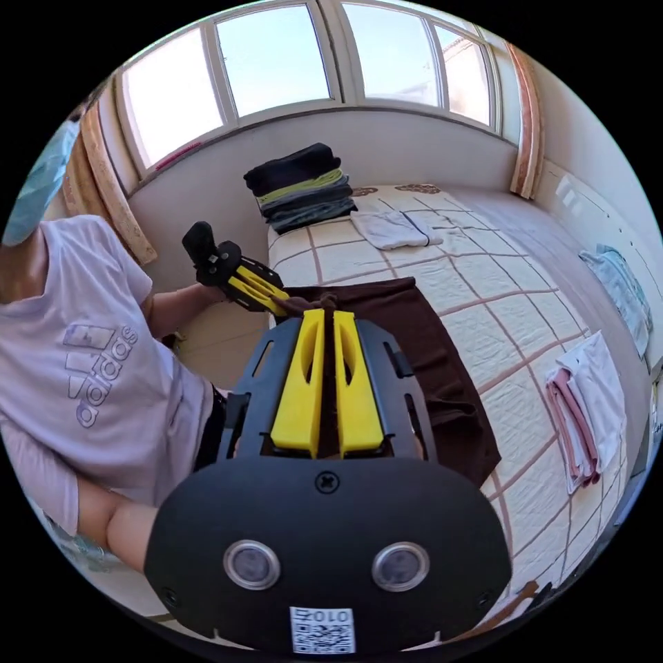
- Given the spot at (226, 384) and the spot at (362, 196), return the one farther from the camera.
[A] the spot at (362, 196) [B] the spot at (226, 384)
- B
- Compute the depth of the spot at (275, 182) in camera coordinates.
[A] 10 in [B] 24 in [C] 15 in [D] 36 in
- B
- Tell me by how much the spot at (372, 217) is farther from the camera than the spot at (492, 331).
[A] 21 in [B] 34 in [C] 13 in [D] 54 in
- C
